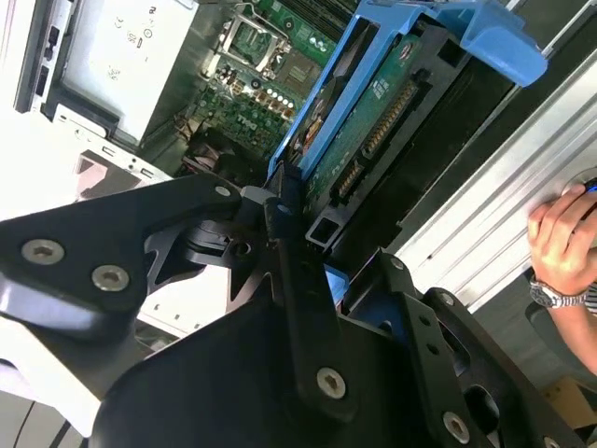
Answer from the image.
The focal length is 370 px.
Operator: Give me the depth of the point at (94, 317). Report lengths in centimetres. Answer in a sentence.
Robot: Its depth is about 6.4 centimetres.
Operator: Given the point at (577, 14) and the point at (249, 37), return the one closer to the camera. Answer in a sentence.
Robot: That's the point at (577, 14).
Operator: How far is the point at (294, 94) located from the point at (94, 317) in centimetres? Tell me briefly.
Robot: approx 41.4 centimetres
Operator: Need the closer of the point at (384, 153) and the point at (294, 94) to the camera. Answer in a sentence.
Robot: The point at (384, 153) is closest.
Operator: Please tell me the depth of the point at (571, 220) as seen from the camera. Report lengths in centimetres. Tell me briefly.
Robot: Approximately 46.0 centimetres.
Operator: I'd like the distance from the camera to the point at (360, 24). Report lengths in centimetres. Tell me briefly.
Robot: About 17.9 centimetres.
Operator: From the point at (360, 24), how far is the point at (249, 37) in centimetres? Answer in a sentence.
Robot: The distance is about 27.1 centimetres.
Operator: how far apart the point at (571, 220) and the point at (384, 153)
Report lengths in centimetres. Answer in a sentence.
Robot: That's roughly 46.6 centimetres.
